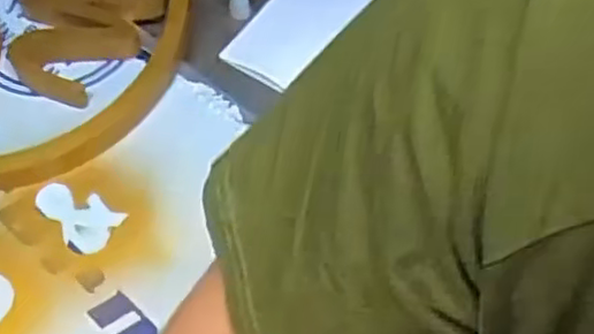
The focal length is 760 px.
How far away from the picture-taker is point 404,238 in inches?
9.45

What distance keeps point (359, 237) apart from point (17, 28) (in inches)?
34.19

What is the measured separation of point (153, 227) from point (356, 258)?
643 millimetres

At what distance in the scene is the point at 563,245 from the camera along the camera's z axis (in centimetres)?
20.8

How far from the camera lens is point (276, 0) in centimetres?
101.8

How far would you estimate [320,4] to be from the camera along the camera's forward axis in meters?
1.04

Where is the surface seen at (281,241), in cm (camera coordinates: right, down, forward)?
(-0.6, 2.8, 29.0)

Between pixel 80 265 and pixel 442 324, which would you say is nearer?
pixel 442 324

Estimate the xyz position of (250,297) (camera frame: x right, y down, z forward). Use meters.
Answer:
(-0.019, 0.052, 0.308)

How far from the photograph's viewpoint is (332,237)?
0.27m

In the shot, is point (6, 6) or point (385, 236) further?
point (6, 6)

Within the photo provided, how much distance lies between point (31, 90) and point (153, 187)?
0.732ft

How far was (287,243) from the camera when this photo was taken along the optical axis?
28.8 cm

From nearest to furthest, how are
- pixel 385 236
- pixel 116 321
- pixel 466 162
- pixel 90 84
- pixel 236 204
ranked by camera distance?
pixel 466 162 < pixel 385 236 < pixel 236 204 < pixel 116 321 < pixel 90 84

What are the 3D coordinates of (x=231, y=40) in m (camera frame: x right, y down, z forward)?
(-0.087, -0.168, 1.003)

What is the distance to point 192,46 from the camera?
982 mm

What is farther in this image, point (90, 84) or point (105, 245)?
point (90, 84)

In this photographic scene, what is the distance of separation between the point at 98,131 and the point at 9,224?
0.15 m

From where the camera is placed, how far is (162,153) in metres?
0.89

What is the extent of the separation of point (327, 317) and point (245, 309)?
0.152ft

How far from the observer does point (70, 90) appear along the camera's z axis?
918mm

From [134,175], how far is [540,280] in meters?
0.71

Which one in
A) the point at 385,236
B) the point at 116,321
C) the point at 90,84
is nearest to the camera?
the point at 385,236
